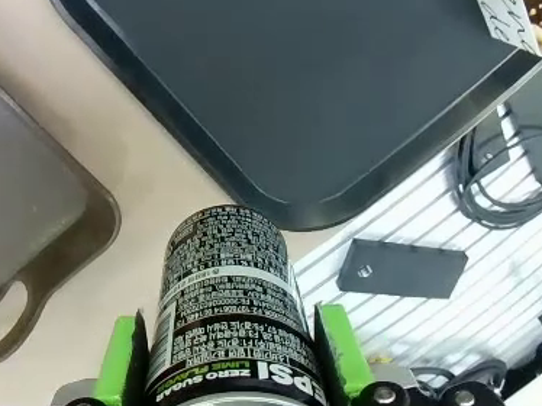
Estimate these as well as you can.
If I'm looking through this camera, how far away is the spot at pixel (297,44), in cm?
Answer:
Roughly 29.6 cm from the viewpoint.
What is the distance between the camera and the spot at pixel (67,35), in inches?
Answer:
Maybe 10.4 in.
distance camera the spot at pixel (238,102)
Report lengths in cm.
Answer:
The spot at pixel (238,102) sits about 30.5 cm away.
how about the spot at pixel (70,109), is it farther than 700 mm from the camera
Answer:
nope
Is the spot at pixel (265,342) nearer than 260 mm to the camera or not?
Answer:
yep
